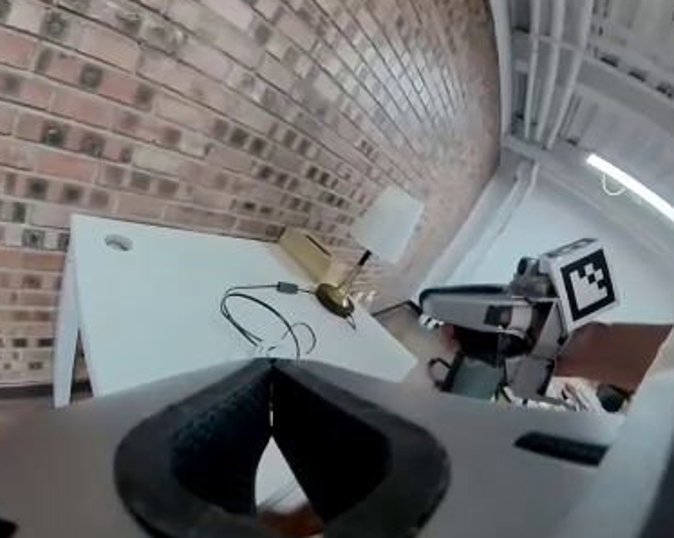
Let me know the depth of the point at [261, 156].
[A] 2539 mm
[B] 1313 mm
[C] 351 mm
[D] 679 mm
D
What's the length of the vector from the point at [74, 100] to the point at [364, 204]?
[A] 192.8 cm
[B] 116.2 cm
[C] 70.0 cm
B
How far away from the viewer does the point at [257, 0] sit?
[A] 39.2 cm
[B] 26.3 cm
A
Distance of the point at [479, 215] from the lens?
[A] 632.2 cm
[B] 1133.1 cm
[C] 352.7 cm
C
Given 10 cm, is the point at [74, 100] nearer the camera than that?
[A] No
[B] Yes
A
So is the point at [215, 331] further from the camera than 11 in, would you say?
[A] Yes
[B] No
A
